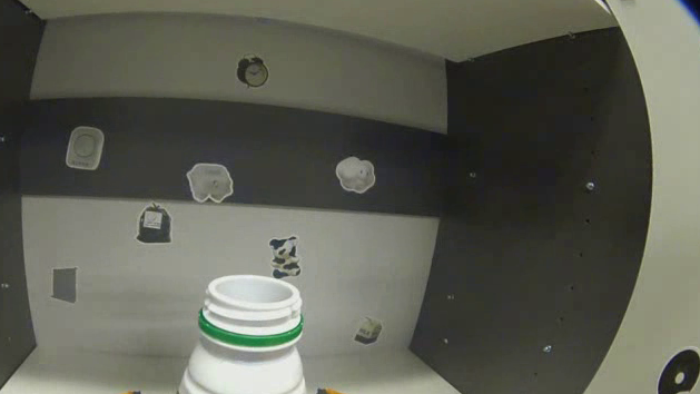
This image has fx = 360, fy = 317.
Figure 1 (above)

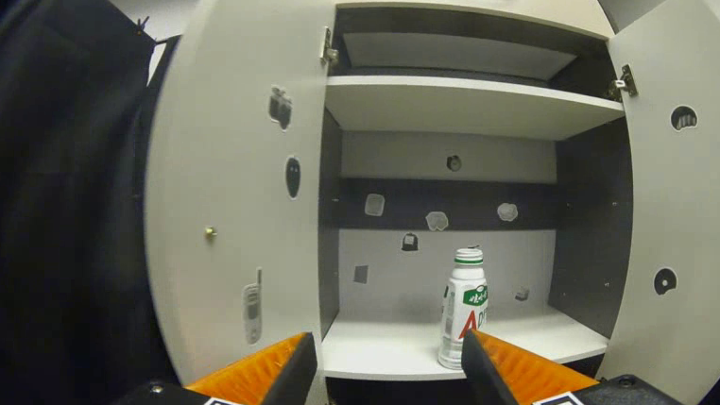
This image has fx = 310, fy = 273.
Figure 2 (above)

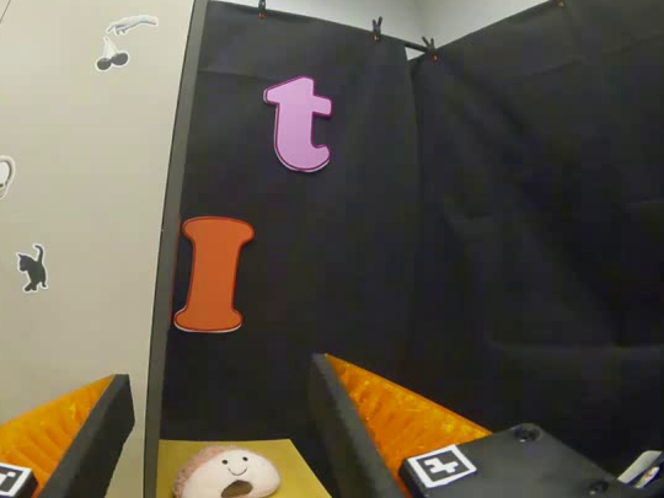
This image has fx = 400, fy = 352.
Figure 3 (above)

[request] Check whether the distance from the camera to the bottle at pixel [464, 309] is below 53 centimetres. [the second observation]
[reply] yes
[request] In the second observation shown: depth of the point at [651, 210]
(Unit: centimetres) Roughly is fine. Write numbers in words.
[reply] twenty-seven centimetres
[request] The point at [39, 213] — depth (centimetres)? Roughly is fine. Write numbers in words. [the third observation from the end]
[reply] twenty-six centimetres
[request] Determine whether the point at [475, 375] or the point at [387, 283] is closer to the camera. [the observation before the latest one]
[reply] the point at [475, 375]
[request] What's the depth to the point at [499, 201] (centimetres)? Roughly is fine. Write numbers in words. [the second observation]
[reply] sixty-one centimetres
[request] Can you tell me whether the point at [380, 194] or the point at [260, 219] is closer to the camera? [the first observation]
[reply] the point at [260, 219]
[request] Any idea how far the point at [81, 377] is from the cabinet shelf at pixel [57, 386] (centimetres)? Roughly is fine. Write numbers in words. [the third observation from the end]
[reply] three centimetres
